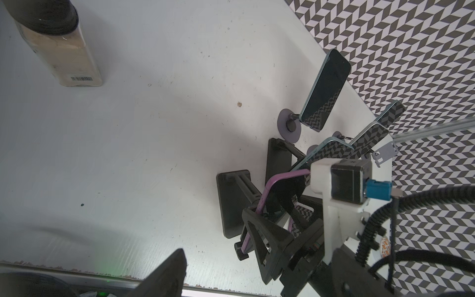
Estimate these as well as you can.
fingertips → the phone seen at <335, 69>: 38.3cm.
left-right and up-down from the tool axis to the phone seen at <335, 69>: Right 17.1cm, then up 9.5cm.
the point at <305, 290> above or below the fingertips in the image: Below.
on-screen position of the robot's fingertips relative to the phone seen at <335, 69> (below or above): Below.
